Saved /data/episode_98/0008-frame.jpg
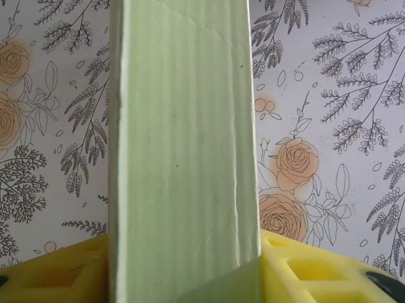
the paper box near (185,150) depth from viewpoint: 72 mm
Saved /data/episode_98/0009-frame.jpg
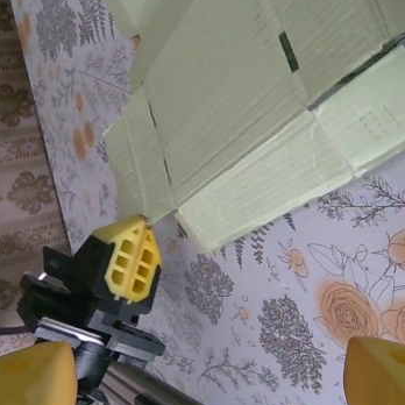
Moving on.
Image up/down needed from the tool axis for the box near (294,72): up
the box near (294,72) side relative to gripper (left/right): right
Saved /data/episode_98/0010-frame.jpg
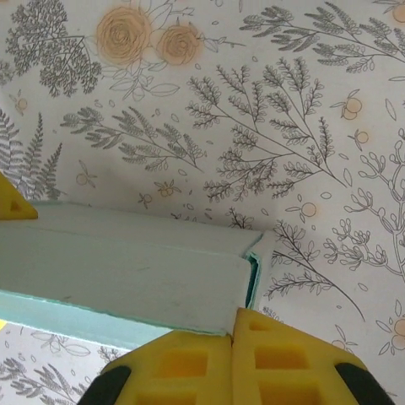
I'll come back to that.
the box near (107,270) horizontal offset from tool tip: left by 37 mm
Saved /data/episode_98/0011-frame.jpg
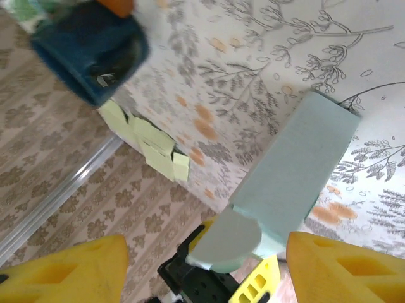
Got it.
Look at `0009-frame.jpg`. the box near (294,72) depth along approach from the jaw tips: 133 mm
